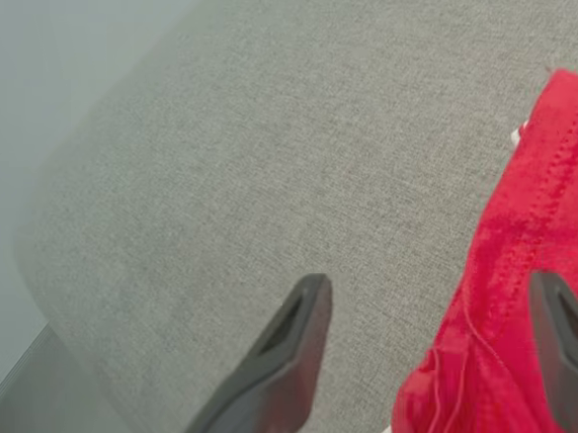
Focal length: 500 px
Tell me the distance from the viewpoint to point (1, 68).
74 centimeters.

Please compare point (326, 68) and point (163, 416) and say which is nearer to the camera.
Point (163, 416).

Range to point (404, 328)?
18 centimeters.

